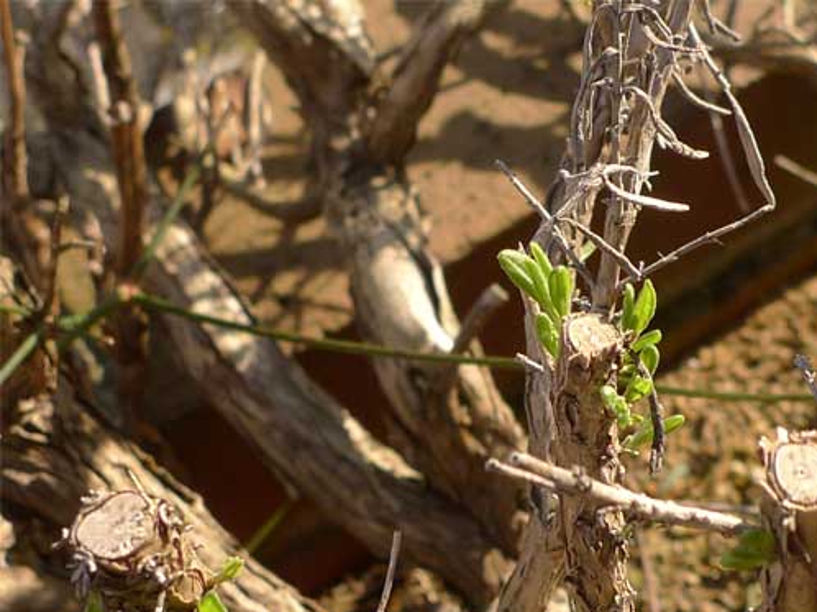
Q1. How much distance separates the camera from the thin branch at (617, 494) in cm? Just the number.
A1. 22.6

